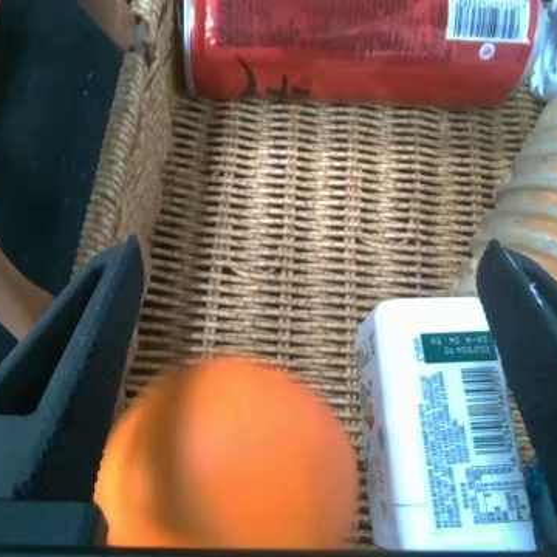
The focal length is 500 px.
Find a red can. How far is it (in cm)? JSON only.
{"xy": [441, 53], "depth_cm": 20.6}
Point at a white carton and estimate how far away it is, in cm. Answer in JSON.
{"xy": [449, 502], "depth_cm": 14.7}
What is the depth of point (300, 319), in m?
0.214
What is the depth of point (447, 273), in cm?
22.5
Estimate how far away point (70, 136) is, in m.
0.234
